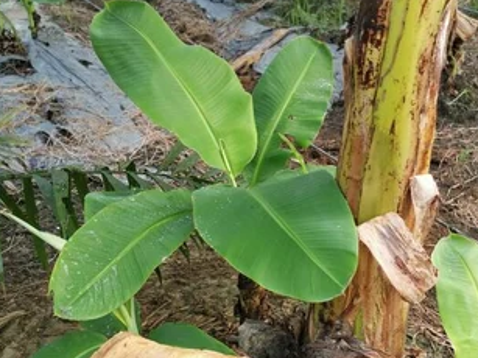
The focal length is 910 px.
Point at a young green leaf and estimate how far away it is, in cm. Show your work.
Position in the image: (176, 83)
Endpoints: (98, 13), (253, 156)
Size in pixels = sqrt((253 - 98)**2 + (156 - 13)**2) = 211 px
True size ~ 31.6 cm
Distance from the camera = focal length * true size / size in pixels = 910 * 31.6 / 211 = 136.3 cm
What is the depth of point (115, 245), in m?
1.22
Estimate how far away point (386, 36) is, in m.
1.23
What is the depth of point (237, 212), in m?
1.24
